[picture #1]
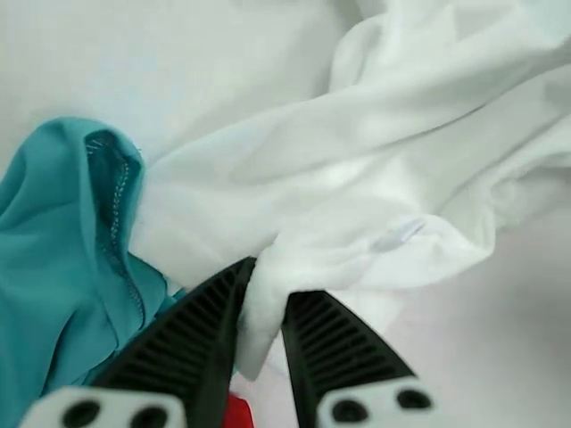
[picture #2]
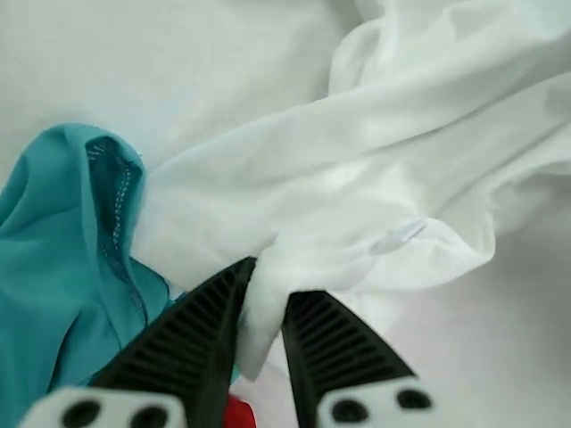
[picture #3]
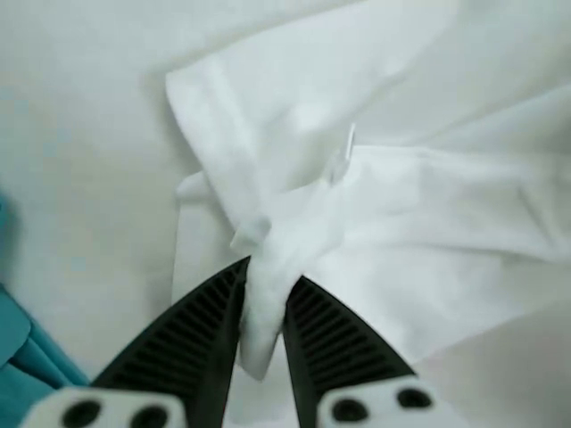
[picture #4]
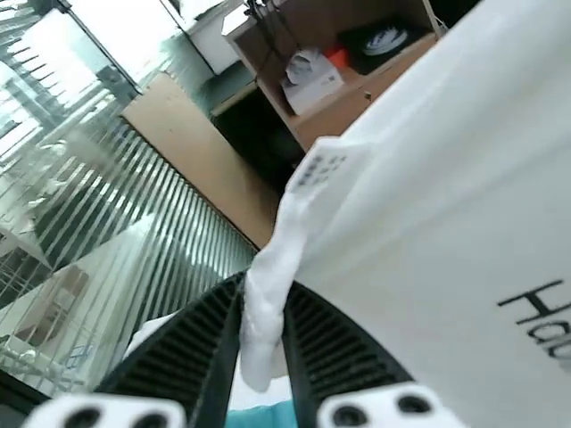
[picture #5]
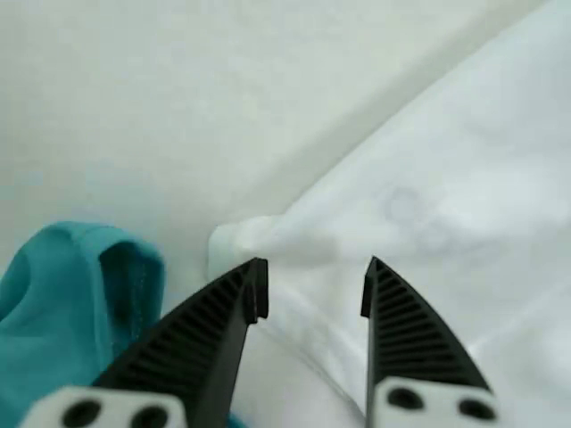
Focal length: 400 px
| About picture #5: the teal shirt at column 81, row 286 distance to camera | 14.1 cm |
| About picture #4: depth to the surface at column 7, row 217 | 103.1 cm |
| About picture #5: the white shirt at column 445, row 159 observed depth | 13.7 cm |
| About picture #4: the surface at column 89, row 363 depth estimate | 99.6 cm |
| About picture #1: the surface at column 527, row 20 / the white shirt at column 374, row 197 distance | 8.1 cm |
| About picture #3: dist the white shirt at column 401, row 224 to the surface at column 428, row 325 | 4.9 cm |
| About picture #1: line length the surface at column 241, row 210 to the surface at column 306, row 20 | 7.5 cm |
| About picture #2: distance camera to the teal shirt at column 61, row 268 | 16.7 cm |
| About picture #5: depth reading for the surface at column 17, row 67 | 12.8 cm |
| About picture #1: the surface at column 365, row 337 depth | 9.4 cm |
